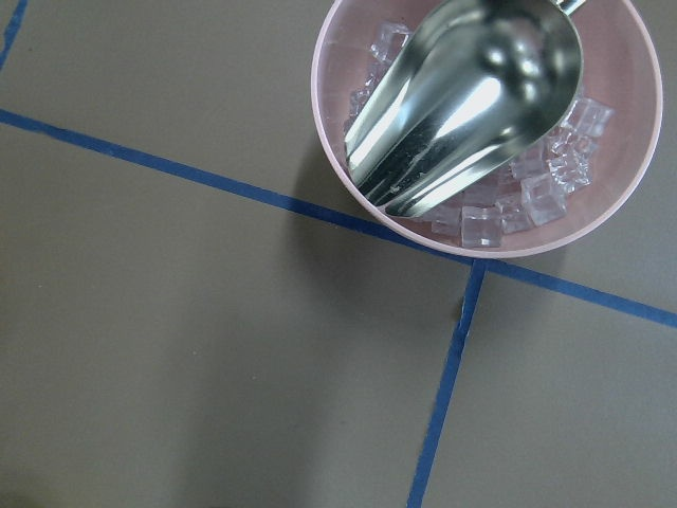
Which is at a greater distance from the camera, point (174, 241) or point (514, 149)?
[a] point (174, 241)
[b] point (514, 149)
a
Along the viewing direction, how far away is point (184, 257)?
[a] 36.2 centimetres
[b] 74.0 centimetres
[c] 151.4 centimetres
a
Does the gap between the lens and point (489, 314) exceed 50 centimetres?
[a] Yes
[b] No
b
i need the depth for point (419, 328)
[a] 35.5 centimetres
[b] 72.6 centimetres
[c] 50.7 centimetres
[d] 24.8 centimetres
a
What's the distance between point (184, 257) and point (514, 149)?
[a] 46.2 centimetres
[b] 23.9 centimetres
b
Estimate depth: point (318, 326).
[a] 51.8 centimetres
[b] 35.5 centimetres
b
How far is point (22, 469) from me, looking through this camera?
[a] 21.8 centimetres
[b] 34.1 centimetres
[c] 14.0 centimetres
b
